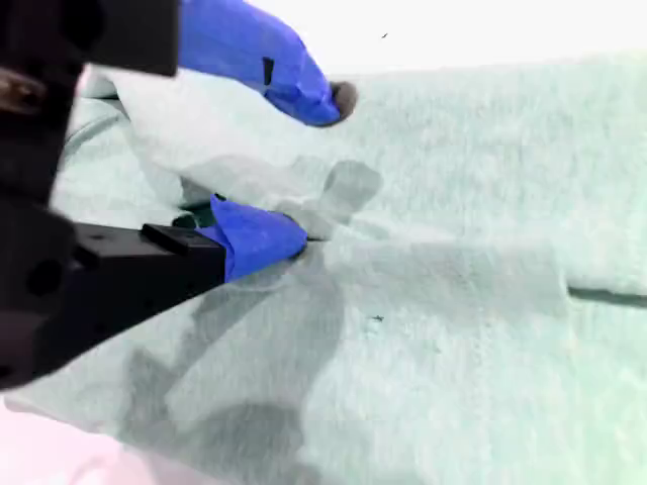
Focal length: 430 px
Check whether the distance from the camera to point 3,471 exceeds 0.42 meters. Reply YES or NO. NO
